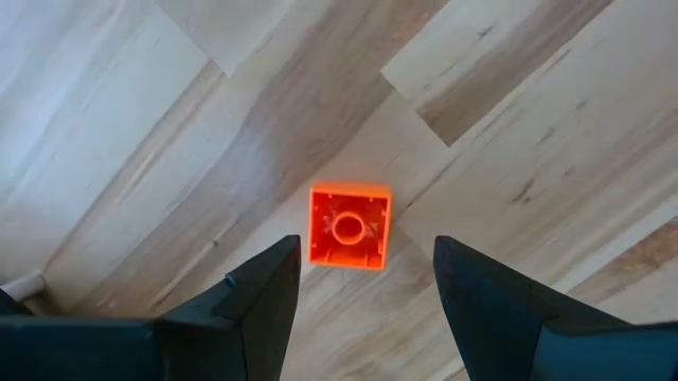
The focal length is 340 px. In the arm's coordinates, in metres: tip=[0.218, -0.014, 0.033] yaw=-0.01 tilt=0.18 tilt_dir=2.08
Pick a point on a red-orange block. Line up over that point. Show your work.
Red-orange block: pixel (350, 224)
Where the gripper would land: (373, 225)
Gap right in the picture ≈ -0.009 m
Gap up in the picture ≈ -0.001 m
Picture right, in the arm's axes = (cos(yaw), sin(yaw)) = (cos(-0.01), sin(-0.01)) = (1.000, -0.010)
Picture up, in the arm's axes = (-sin(yaw), cos(yaw)) = (0.010, 1.000)
Move = gap right * picture right + gap up * picture up = -0.009 * (1.000, -0.010) + (-0.001) * (0.010, 1.000) = (-0.009, -0.001) m
Goal = tip + move = (0.218, -0.014) + (-0.009, -0.001) = (0.209, -0.015) m
Distance to move = sqrt((-0.009)^2 + (-0.001)^2) = 0.009 m
Lined up before moving (within 0.02 m)? 0.009 < 0.02, so yes
